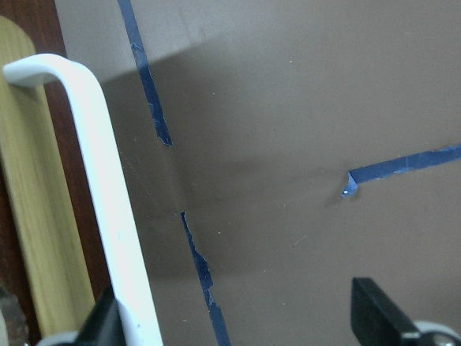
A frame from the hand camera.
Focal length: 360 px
measured fingertip distance to the white bar handle: 12.6 cm
